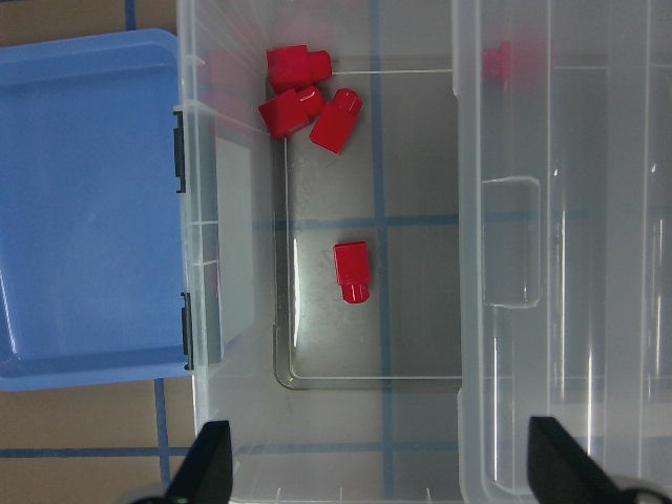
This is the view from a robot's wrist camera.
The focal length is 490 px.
Q1. What gripper opening do I need for the lone red block?
A1. 1.2 inches

Q2. The lone red block: how long?
A2. 2.3 inches

